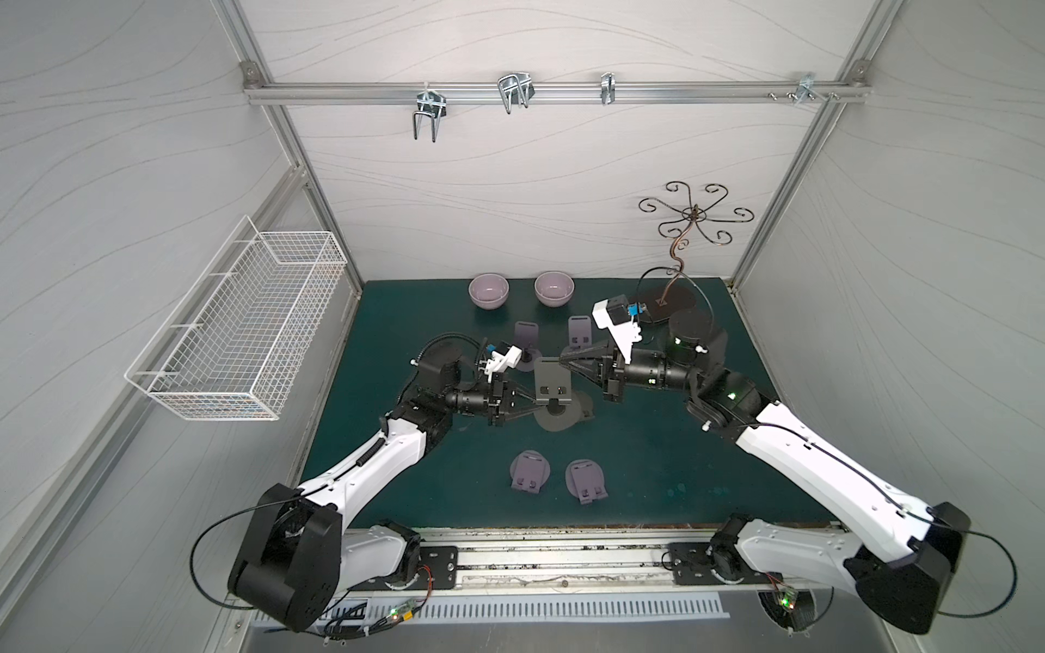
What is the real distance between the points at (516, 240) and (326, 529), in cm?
87.0
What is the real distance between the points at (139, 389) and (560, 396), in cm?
59.3
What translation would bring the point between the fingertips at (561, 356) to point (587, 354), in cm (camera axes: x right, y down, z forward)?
3.6, -0.6, -3.3
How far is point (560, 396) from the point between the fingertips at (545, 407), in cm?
6.5
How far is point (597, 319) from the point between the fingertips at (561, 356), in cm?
10.4
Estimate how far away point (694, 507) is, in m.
0.81
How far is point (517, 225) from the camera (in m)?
1.12
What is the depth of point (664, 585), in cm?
74.2
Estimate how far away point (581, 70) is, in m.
0.82
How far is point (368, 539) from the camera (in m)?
0.58
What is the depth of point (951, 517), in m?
0.41
